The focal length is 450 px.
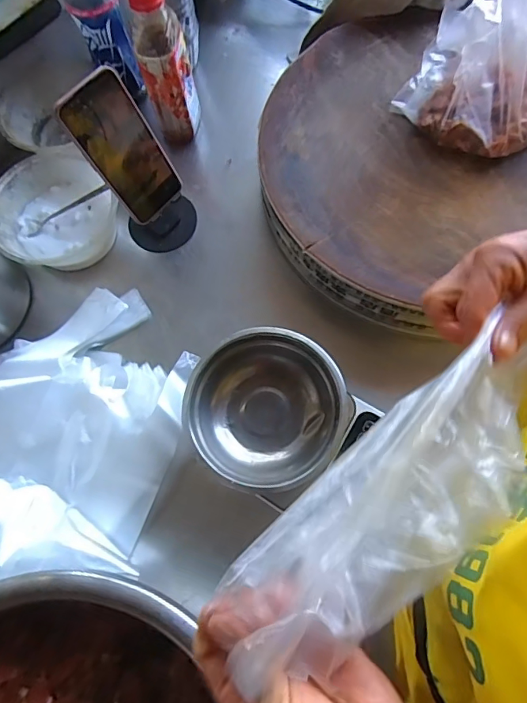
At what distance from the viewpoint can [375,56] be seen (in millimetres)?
582

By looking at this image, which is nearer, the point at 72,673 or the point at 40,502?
the point at 72,673

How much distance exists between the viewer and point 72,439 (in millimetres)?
507

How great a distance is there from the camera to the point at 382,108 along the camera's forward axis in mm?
559

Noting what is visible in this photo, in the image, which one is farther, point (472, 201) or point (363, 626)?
point (472, 201)

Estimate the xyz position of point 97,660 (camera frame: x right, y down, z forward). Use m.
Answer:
(-0.144, 0.265, 0.410)

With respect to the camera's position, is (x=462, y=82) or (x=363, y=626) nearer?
(x=363, y=626)

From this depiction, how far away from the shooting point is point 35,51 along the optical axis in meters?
0.579

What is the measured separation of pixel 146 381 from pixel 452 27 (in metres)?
0.494

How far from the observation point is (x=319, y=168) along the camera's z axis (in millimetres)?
530

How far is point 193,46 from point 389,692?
0.785 meters

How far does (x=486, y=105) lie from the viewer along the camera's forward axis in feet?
1.675

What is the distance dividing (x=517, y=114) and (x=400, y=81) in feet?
0.505

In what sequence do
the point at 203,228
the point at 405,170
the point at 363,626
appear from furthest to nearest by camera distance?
the point at 203,228 → the point at 405,170 → the point at 363,626

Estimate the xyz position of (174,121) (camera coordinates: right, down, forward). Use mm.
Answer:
(-125, -324, 602)

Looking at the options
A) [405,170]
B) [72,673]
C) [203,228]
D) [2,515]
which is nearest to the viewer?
[72,673]

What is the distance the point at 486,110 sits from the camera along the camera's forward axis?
0.513 m

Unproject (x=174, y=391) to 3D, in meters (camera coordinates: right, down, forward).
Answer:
(-0.101, 0.044, 0.514)

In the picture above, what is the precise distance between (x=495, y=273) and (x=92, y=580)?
1.228 feet

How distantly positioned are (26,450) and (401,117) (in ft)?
1.951

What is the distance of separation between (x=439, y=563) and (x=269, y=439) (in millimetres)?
265

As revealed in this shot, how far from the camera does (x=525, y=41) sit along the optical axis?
0.464m

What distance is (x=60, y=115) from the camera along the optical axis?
41.3 cm
